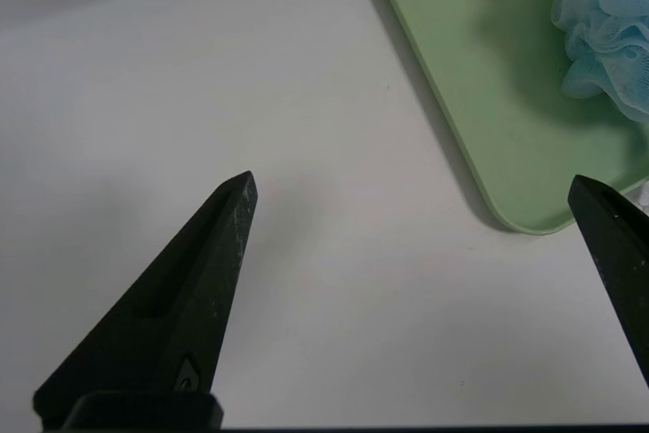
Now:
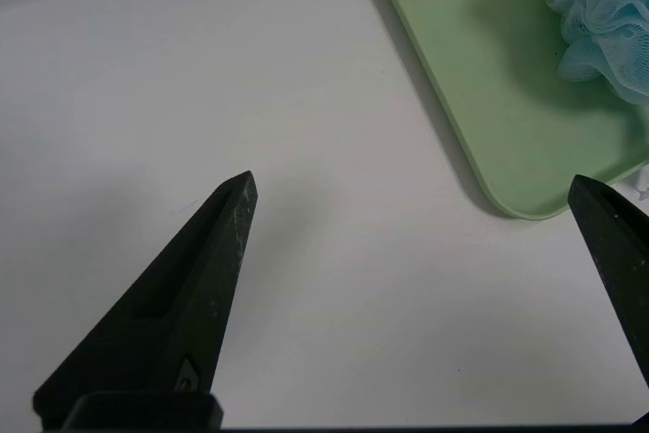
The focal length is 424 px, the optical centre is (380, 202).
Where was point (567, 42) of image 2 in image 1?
[571, 59]
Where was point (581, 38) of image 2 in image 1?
[584, 55]
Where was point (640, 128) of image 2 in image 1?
[642, 144]
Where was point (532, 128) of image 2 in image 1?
[536, 144]
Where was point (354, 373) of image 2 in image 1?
[359, 385]
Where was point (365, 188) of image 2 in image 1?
[371, 202]
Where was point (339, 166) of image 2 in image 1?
[346, 180]
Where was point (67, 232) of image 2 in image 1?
[78, 245]
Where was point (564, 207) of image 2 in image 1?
[567, 220]
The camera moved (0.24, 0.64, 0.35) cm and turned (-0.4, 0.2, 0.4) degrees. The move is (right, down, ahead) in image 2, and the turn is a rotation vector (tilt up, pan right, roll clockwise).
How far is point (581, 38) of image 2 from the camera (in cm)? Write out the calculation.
Same point in image 1: (584, 55)
Lens distortion: small
With the camera's turn undone = (584, 55) rotated by (0.4, -0.2, -0.4) degrees = (582, 51)
Shift in y = 51 - 38 = 13 px
Pixels from centre = 51 - 202 = -151 px
Depth = (focal length * move down - pixels from centre * move ahead) / shift = (424 * 0.64 - (-151) * 0.35) / 13 = (271.36 - (-52.85)) / 13 = 324.21 / 13 = 24.9 cm
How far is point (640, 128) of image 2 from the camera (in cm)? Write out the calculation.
Same point in image 1: (642, 144)
Lens distortion: small
With the camera's turn undone = (642, 144) rotated by (0.4, -0.2, -0.4) degrees = (640, 139)
Shift in y = 139 - 128 = 11 px
Pixels from centre = 139 - 202 = -63 px
Depth = (focal length * move down - pixels from centre * move ahead) / shift = (424 * 0.64 - (-63) * 0.35) / 11 = (271.36 - (-22.05)) / 11 = 293.41 / 11 = 26.7 cm
